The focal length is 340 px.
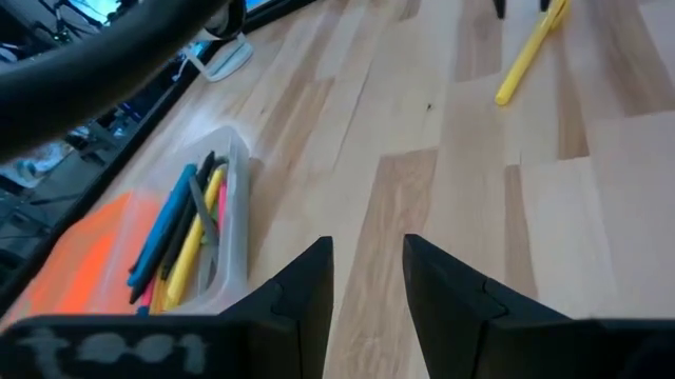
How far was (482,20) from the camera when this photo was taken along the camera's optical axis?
1.070 ft

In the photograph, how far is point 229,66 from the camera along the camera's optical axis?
23.97 inches

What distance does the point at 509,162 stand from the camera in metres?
0.212

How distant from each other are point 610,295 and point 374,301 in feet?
0.365

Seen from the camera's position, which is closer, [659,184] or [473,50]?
[659,184]

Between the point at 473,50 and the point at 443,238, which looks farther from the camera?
the point at 473,50

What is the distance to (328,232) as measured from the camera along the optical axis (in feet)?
0.823

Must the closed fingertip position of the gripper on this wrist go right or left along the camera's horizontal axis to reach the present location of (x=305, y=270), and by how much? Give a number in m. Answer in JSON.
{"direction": "left", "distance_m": 0.018}

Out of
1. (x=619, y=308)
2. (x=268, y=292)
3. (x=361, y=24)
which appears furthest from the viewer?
(x=361, y=24)

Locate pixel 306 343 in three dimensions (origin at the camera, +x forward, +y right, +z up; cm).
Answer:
(6.2, -0.6, -2.7)

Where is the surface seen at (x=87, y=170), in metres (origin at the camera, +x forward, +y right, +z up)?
(3.611, -2.699, 0.248)

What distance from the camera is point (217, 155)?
0.369 m

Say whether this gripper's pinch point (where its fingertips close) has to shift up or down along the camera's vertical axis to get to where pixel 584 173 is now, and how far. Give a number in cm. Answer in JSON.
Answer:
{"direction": "up", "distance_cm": 3.0}

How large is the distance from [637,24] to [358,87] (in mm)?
225

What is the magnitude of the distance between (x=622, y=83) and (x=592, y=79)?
17mm

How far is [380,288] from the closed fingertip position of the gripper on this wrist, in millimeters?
100

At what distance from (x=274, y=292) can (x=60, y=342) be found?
0.038m

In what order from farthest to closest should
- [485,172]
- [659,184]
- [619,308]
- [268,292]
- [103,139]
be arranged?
[103,139], [485,172], [659,184], [619,308], [268,292]

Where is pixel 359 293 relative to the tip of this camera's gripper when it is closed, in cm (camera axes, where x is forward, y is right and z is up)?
(9.7, 0.2, -4.2)

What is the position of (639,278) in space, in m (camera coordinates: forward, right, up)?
(0.145, 0.128, -0.037)

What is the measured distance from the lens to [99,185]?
1.793 ft

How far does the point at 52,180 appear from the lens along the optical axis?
3473mm

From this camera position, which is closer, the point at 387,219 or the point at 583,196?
the point at 583,196

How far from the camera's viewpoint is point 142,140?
0.610 metres

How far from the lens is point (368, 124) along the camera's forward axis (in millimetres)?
309

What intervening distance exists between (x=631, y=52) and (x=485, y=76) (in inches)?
3.54
